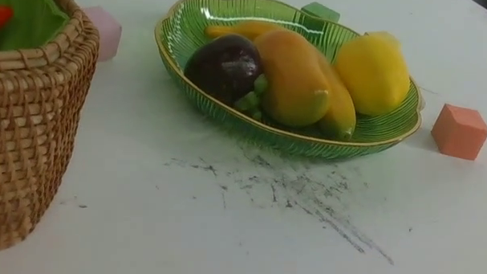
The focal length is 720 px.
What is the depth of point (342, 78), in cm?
64.9
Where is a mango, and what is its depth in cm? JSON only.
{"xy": [298, 96], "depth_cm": 58.1}
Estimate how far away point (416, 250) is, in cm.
52.4
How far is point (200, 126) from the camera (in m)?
0.573
